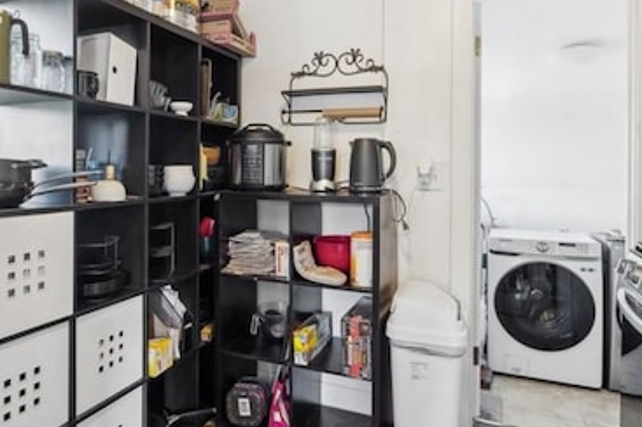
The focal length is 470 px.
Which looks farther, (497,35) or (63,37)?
(497,35)

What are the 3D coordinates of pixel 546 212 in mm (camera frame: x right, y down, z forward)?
(1629, -23, 3606)

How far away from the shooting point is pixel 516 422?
8.44ft

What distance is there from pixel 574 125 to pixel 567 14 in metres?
0.82

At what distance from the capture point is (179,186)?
205cm

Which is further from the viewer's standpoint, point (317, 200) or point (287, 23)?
point (287, 23)

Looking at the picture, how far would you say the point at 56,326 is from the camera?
4.95 feet

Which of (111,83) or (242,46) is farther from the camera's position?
(242,46)

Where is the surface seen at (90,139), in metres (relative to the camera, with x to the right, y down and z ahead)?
(-1.02, -0.33, 1.93)

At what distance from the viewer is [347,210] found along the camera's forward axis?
8.02 ft

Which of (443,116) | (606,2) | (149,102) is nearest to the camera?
(149,102)

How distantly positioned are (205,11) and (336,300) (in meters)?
1.66

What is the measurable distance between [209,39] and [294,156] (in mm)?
759

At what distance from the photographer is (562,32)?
10.6 ft

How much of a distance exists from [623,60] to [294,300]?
2.92 m

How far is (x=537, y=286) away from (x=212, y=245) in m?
2.01

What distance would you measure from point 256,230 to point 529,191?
7.20 feet

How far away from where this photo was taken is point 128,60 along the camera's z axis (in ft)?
5.76

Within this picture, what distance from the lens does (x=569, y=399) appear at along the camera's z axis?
2.87 meters

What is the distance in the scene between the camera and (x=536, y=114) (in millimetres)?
3560

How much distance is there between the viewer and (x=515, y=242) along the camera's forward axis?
3058 mm

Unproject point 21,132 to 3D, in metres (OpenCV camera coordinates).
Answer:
(-1.11, -0.30, 1.61)

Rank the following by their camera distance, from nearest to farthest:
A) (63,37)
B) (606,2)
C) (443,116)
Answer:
(63,37), (443,116), (606,2)
